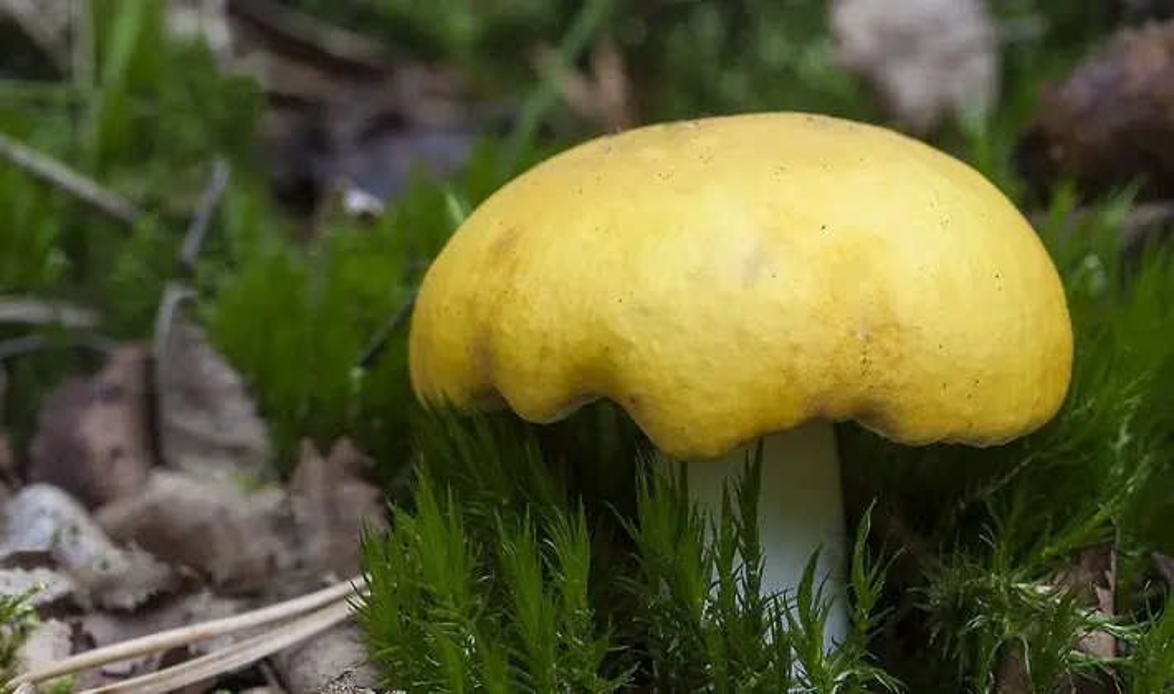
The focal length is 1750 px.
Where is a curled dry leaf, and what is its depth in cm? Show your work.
Location: (205, 527)
Edge pixels: (104, 506), (293, 549)
Apparent size = √((293 - 104)² + (549 - 506)²) = 194 px
Physical size ≈ 2.6 cm
Depth = focal length × physical size / apparent size = 1750 × 2.6 / 194 = 23.5 cm
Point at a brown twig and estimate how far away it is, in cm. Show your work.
Location: (204, 212)
Edge pixels: (184, 266), (225, 159)
Apparent size = √((225 - 184)² + (266 - 159)²) = 115 px
Physical size ≈ 2.1 cm
Depth = focal length × physical size / apparent size = 1750 × 2.1 / 115 = 32.0 cm
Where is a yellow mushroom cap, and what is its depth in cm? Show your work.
Location: (751, 291)
Edge pixels: (424, 281), (1064, 296)
Apparent size = √((1064 - 424)² + (296 - 281)²) = 640 px
Physical size ≈ 6.8 cm
Depth = focal length × physical size / apparent size = 1750 × 6.8 / 640 = 18.6 cm
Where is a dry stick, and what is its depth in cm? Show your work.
Location: (190, 633)
Edge pixels: (5, 686), (359, 580)
Apparent size = √((359 - 5)² + (686 - 580)²) = 370 px
Physical size ≈ 4.4 cm
Depth = focal length × physical size / apparent size = 1750 × 4.4 / 370 = 20.8 cm
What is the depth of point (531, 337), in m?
0.188
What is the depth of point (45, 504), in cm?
24.1
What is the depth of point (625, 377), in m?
0.183
